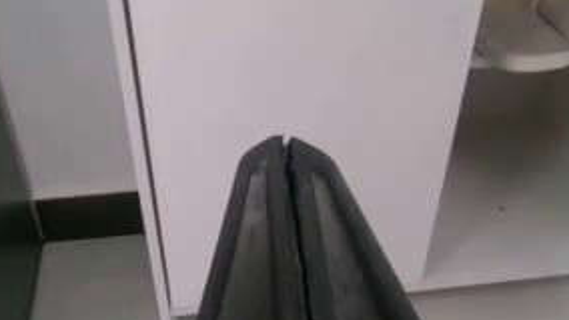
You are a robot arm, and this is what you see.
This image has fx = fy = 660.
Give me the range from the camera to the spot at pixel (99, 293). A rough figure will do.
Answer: approx. 780 mm
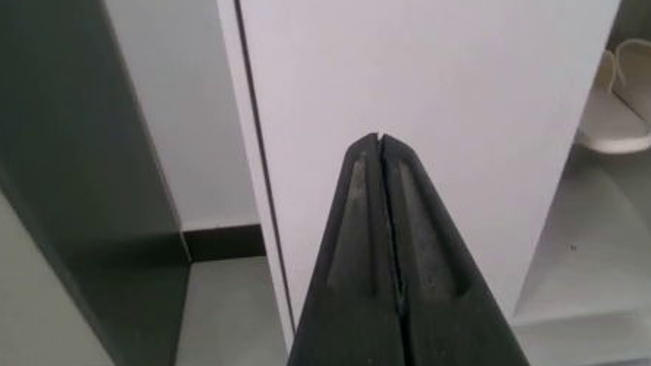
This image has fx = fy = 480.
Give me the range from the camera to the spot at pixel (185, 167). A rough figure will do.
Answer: approx. 675 mm
